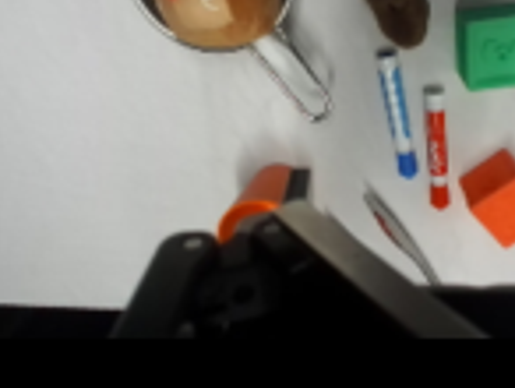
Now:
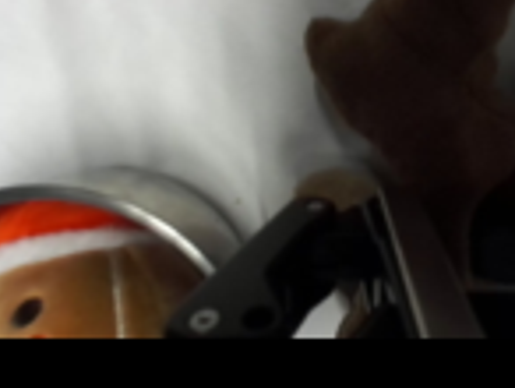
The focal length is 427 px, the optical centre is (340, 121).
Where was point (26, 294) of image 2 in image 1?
out of view
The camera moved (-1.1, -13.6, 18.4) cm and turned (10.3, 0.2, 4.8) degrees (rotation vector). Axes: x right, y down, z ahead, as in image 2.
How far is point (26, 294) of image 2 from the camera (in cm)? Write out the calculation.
Match in image 1: out of view, so can't triangulate
Depth by eye ≈ 13.2 cm
